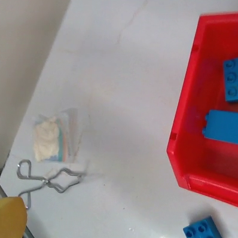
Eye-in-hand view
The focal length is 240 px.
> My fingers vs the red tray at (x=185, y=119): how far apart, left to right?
4.3 cm to the right
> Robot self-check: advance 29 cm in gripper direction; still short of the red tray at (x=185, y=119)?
no
